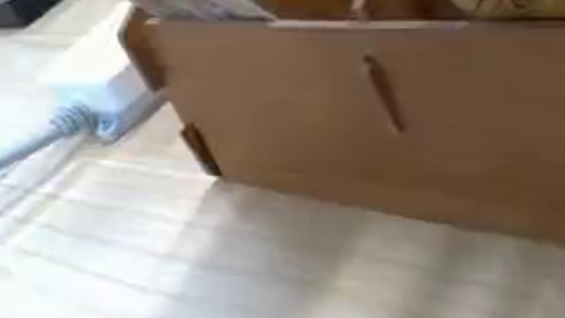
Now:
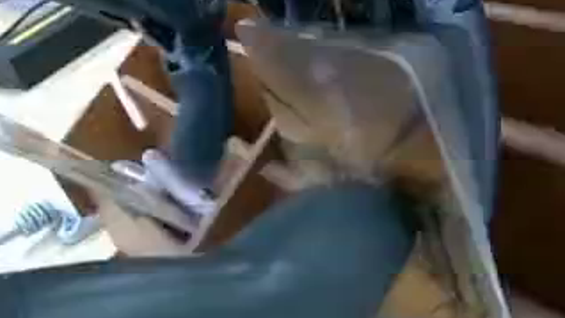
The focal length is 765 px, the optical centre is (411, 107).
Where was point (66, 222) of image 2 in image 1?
[102, 123]
